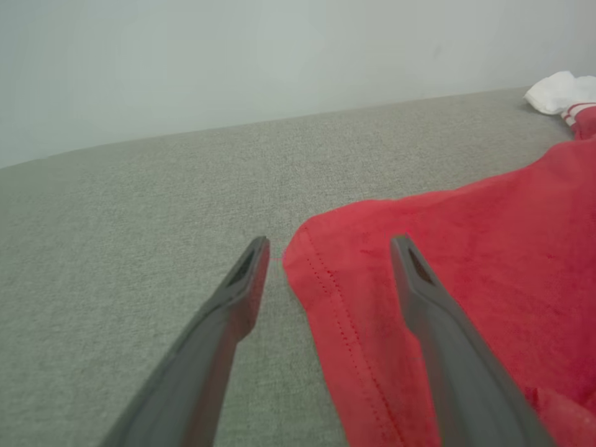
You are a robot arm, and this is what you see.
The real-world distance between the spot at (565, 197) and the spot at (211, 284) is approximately 19.7 cm.
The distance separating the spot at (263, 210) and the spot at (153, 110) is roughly 33.3 cm.
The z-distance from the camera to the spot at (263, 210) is 18.6 cm.
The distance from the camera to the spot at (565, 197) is 15.1 cm.
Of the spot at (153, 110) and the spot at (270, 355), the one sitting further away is the spot at (153, 110).
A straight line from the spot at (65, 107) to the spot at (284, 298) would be 44.3 cm long.
